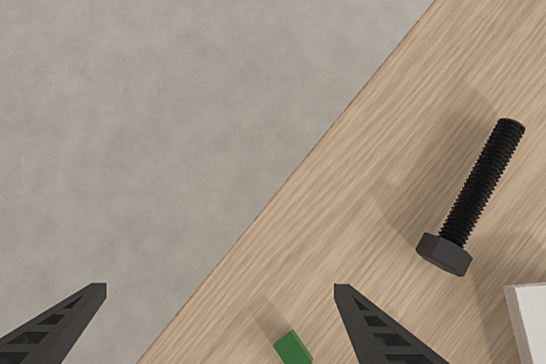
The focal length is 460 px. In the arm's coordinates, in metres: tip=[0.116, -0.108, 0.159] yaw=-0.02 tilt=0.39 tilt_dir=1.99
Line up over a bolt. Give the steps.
Bolt: at (472, 201)
Going straight down, the gripper lands at: (289, 275)
Error right in the picture ≈ 0.133 m
Error up in the picture ≈ 0.053 m
Picture right, in the arm's axes = (cos(yaw), sin(yaw)) = (cos(-0.02), sin(-0.02)) = (1.000, -0.020)
Picture up, in the arm's axes = (-sin(yaw), cos(yaw)) = (0.020, 1.000)
Move = error right × picture right + error up × picture up = 0.133 × (1.000, -0.020) + 0.053 × (0.020, 1.000) = (0.134, 0.050) m
Target = tip + move = (0.116, -0.108) + (0.134, 0.050) = (0.250, -0.058) m
Distance to move = √(0.134² + 0.050²) = 0.143 m
Lined up before the move (within 0.02 m)? 0.143 ≥ 0.02, so no
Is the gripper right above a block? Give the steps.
Block: at (293, 352)
Going straight down, the gripper lands at: (289, 275)
Error right in the picture ≈ 0.003 m
Error up in the picture ≈ -0.053 m
Picture right, in the arm's axes = (cos(yaw), sin(yaw)) = (cos(-0.02), sin(-0.02)) = (1.000, -0.020)
Picture up, in the arm's axes = (-sin(yaw), cos(yaw)) = (0.020, 1.000)
Move = error right × picture right + error up × picture up = 0.003 × (1.000, -0.020) + (-0.053) × (0.020, 1.000) = (0.002, -0.053) m
Target = tip + move = (0.116, -0.108) + (0.002, -0.053) = (0.118, -0.161) m
Distance to move = √(0.002² + (-0.053)²) = 0.053 m
Lined up (within 0.02 m)? 0.053 ≥ 0.02, so no
